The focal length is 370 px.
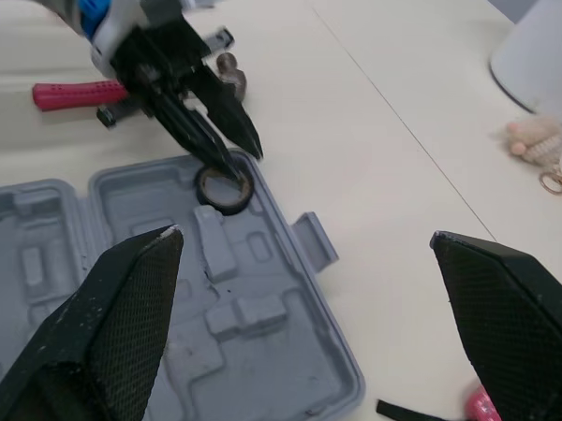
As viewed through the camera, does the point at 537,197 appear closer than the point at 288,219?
No

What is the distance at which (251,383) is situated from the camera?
8.19 inches

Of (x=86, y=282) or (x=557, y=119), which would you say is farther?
(x=557, y=119)

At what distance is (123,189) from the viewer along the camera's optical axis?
0.255 meters

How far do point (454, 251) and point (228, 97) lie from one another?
211mm

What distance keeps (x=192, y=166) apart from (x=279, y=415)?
0.176m

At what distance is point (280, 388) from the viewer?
0.689 feet

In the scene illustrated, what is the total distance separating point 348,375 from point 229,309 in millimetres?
82

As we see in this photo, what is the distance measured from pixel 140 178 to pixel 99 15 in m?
0.104

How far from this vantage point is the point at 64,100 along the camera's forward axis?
0.287m

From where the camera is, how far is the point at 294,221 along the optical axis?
0.282m

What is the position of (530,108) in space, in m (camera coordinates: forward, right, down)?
(0.451, 0.313, -0.128)

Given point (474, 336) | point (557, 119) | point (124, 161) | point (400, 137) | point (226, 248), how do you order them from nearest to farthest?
point (474, 336) → point (226, 248) → point (124, 161) → point (400, 137) → point (557, 119)

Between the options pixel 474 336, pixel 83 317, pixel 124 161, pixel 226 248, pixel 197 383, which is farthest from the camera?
pixel 124 161

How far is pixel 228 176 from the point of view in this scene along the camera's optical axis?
258 mm

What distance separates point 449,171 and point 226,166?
237 millimetres

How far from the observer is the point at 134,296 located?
0.069 meters

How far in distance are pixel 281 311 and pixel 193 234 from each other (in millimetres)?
79

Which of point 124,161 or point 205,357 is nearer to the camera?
point 205,357

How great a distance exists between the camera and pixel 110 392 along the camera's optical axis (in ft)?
0.198

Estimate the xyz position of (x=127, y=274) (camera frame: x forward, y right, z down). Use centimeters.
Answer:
(6.8, -2.9, 1.2)

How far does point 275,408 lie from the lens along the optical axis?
0.668 ft

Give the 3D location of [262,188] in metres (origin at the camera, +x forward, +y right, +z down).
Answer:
(0.272, -0.014, -0.016)
